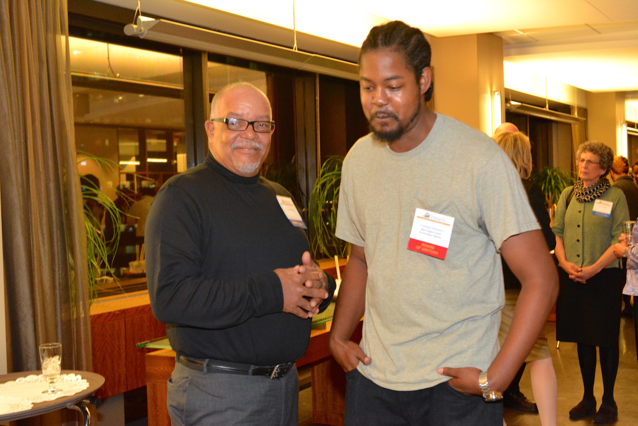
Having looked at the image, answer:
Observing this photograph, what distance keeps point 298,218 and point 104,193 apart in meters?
1.89

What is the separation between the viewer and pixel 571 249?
3902 millimetres

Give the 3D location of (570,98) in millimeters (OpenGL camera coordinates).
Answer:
(4442, 2028, -10344)

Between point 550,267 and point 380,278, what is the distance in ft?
1.33

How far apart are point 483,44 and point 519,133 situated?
3.56m

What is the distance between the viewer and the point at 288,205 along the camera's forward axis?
2.00 metres

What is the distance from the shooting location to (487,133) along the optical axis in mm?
6312

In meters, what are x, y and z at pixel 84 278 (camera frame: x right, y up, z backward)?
(-1.12, -0.31, -2.79)

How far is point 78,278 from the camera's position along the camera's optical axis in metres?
2.77

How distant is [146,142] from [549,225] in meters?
2.60

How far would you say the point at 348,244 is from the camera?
5.12 metres

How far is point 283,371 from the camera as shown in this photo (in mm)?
1820

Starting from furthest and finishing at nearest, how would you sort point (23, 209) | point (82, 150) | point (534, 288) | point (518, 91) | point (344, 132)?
point (518, 91) → point (344, 132) → point (82, 150) → point (23, 209) → point (534, 288)

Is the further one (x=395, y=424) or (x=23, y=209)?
(x=23, y=209)

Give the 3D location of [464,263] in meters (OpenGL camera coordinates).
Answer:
(0.34, -0.12, -1.39)

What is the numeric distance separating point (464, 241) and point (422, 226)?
11 centimetres

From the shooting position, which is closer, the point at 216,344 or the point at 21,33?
the point at 216,344

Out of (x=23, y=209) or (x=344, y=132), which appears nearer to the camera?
(x=23, y=209)

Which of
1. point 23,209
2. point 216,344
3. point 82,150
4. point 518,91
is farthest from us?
point 518,91

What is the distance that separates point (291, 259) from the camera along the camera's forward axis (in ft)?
6.21

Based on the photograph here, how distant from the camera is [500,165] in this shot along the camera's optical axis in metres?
1.36

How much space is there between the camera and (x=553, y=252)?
4.53 metres

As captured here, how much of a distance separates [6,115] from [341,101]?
3.78m
